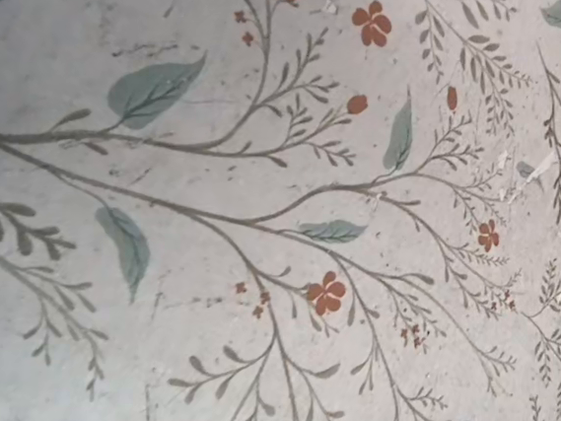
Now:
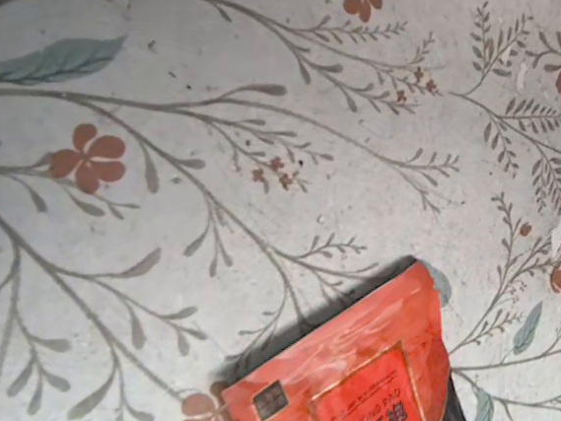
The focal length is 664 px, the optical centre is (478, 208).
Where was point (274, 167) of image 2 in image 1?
[414, 330]
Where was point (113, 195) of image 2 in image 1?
[329, 320]
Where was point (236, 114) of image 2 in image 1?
[404, 289]
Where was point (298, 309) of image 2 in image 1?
out of view
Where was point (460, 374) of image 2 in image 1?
out of view
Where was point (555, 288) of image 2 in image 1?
out of view
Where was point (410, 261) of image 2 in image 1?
out of view
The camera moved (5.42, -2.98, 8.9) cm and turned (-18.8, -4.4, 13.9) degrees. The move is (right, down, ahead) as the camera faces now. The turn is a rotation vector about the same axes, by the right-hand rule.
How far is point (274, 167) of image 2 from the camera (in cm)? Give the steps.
Same point in image 1: (414, 330)
Lens distortion: small, but non-square pixels can throw off triangulation
Depth by eye ~ 19.2 cm
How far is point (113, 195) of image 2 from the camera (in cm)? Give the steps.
Same point in image 1: (329, 320)
Lens distortion: small, but non-square pixels can throw off triangulation
Depth by eye ~ 16.3 cm
